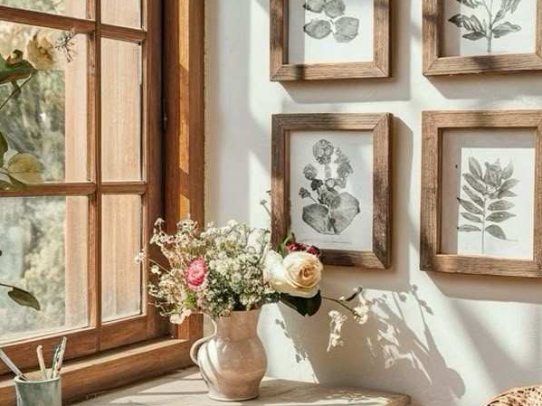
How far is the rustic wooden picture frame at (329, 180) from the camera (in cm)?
238.3
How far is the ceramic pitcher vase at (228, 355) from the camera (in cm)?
221.3
